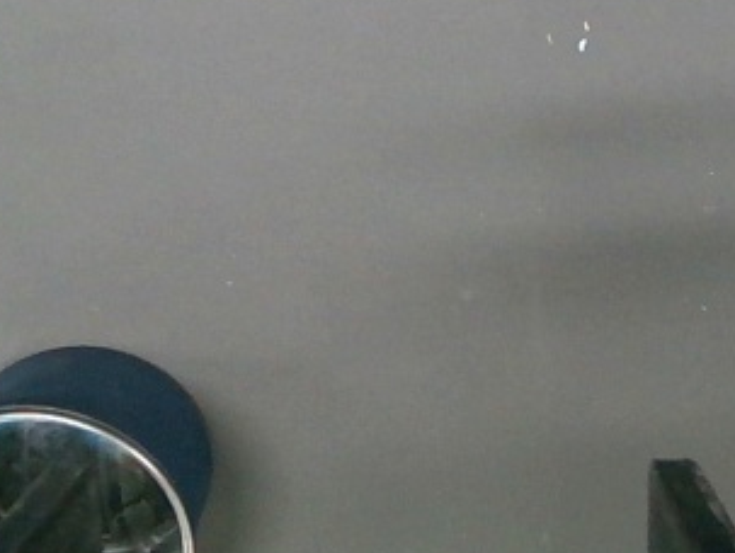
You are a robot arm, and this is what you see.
Is pixel (149,25) nearer than 900 mm to the camera or not?

Yep

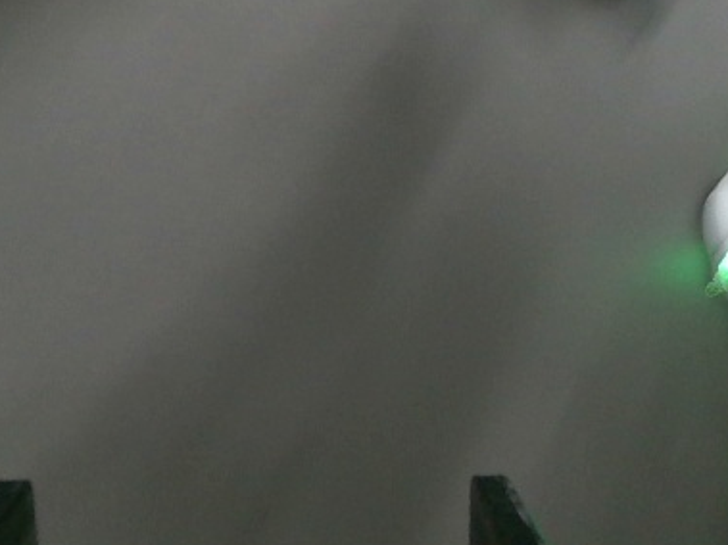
Is pixel (617,219) nearer than 2000 mm to the camera or not?

Yep

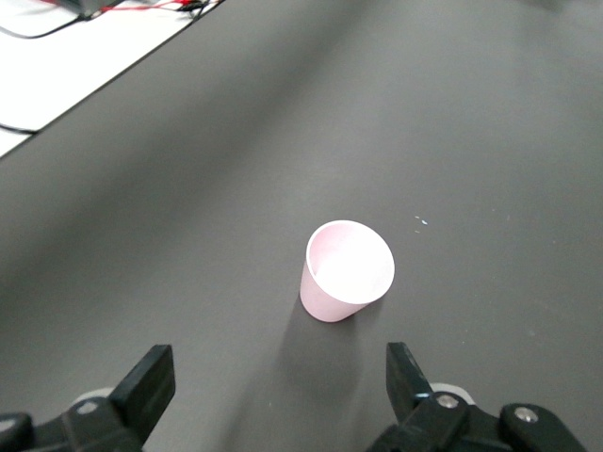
Is pixel (91,146) nearer than 600 mm to the camera or not?

Yep

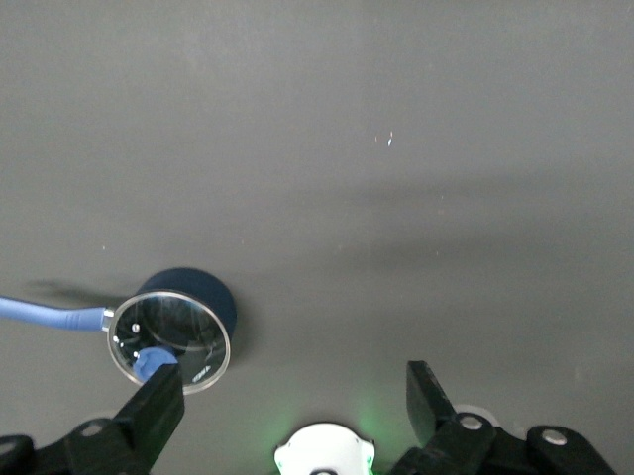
Is pixel (555,246) nearer than 200 mm to the camera or not?

Nope

